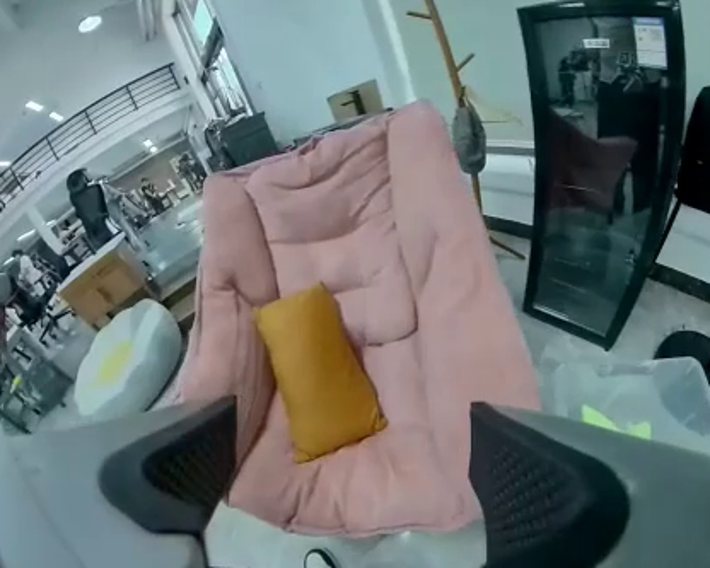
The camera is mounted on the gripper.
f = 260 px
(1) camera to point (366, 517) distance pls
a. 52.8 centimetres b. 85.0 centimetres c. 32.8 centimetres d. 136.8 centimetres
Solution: c
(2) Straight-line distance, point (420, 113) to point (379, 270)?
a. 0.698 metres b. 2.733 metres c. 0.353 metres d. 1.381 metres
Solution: c
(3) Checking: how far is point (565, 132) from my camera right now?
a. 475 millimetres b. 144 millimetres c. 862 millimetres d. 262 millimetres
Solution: a
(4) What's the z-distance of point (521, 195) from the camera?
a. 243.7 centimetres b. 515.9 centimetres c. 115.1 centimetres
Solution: c
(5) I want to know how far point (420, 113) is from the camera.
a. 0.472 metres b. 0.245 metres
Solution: a
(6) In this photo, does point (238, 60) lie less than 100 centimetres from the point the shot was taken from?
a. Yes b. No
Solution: b
